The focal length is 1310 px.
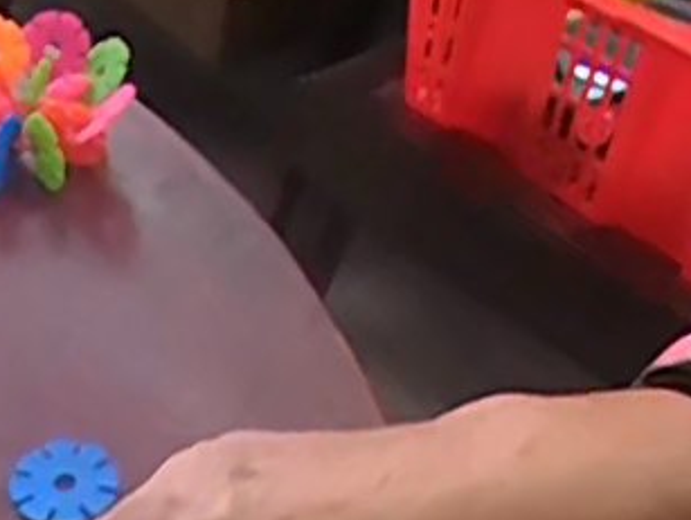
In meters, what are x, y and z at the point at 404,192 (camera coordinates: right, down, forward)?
(0.038, -0.044, 0.855)

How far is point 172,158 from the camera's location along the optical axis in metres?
0.519

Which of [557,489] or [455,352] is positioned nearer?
[557,489]

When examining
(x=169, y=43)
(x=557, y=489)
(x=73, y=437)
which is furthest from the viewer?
(x=169, y=43)

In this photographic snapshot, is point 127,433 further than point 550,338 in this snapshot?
No

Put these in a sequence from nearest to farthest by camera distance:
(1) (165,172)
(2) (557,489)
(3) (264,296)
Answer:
(2) (557,489)
(3) (264,296)
(1) (165,172)

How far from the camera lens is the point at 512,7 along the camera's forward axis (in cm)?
78.1

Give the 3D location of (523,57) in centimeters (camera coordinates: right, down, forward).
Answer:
(10.8, -12.3, 79.8)

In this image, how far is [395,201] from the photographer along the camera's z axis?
0.866 m

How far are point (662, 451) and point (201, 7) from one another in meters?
0.780

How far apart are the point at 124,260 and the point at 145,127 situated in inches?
2.95

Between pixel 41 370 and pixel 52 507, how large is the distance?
0.057 m

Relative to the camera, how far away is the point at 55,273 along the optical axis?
1.540ft

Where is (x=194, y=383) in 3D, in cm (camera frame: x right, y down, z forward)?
(-5.0, 4.1, 43.2)

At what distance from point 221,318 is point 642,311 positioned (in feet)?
1.262

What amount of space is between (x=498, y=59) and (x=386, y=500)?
569 millimetres

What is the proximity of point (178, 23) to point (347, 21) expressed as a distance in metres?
0.137

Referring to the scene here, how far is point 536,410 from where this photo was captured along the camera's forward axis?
298mm

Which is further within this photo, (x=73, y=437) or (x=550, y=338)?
(x=550, y=338)

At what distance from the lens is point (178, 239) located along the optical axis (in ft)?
1.590

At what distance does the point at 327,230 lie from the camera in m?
0.940

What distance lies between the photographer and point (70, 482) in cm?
39.9

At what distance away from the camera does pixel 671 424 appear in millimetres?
294
